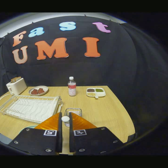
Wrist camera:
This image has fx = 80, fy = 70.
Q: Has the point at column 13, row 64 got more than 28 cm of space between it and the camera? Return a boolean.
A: True
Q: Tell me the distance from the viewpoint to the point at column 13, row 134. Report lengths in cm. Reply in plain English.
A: Looking through the camera, the point at column 13, row 134 is about 17.3 cm away.
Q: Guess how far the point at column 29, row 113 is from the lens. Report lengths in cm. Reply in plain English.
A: The depth of the point at column 29, row 113 is 35.3 cm.
